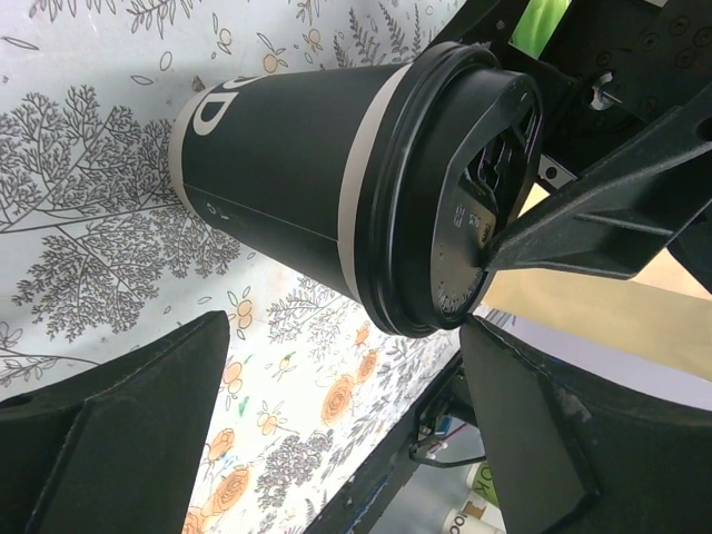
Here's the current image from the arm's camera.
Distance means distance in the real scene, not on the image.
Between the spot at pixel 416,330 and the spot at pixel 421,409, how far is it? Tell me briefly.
I get 0.419 meters.
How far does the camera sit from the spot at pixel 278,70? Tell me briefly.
Close to 0.204 meters.
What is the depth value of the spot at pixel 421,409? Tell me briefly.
About 0.517 meters.
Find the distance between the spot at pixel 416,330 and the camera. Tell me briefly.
Close to 0.131 meters.
